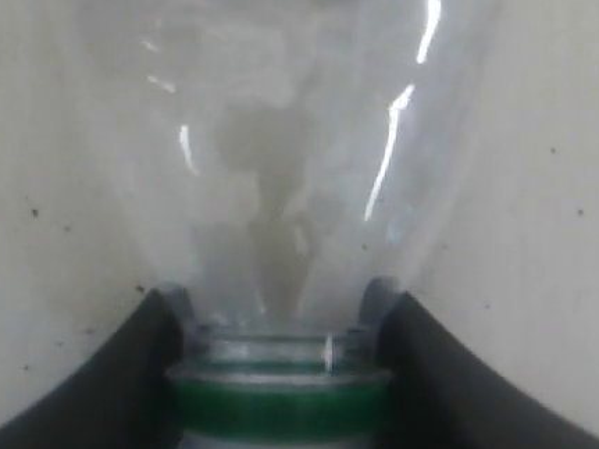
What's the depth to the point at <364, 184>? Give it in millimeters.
About 134mm.
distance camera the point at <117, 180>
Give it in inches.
About 5.1in.
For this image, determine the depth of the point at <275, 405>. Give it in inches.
About 3.8in.
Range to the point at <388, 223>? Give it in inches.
About 5.3in.
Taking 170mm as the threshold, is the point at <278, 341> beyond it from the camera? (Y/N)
N.
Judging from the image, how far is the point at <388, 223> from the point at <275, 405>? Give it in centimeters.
About 5.0cm.
